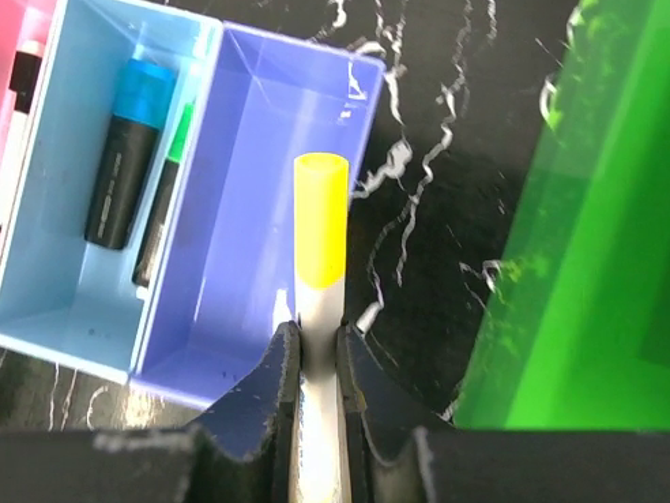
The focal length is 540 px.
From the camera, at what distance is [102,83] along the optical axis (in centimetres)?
28.3

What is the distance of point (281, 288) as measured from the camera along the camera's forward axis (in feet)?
1.00

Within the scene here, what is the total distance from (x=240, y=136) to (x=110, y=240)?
9.4cm

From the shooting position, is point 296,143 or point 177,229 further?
point 296,143

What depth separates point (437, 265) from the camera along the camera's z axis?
0.30m

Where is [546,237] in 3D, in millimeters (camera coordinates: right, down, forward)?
(117, -7, 296)

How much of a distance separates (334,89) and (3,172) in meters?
0.20

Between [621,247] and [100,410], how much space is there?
0.32 metres

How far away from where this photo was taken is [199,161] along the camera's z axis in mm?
248

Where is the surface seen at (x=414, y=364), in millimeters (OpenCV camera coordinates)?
(45, 65, 305)

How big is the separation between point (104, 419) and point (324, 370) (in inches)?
9.28

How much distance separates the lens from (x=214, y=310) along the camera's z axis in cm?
30.8

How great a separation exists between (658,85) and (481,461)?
32.1cm

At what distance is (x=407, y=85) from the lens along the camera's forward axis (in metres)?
0.30

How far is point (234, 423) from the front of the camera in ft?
0.26

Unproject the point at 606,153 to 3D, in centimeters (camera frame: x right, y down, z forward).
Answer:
(14.8, -5.3, 29.2)

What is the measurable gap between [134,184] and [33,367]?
132mm

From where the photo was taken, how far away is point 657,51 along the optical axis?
28.9 centimetres

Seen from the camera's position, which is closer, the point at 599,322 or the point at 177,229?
the point at 177,229

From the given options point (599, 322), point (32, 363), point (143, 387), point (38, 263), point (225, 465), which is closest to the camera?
point (225, 465)

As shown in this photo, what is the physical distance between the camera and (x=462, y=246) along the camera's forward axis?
0.30 m

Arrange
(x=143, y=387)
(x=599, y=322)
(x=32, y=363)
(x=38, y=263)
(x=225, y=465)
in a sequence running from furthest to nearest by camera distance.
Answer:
(x=32, y=363) → (x=599, y=322) → (x=38, y=263) → (x=143, y=387) → (x=225, y=465)

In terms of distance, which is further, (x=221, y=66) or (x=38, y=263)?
(x=38, y=263)
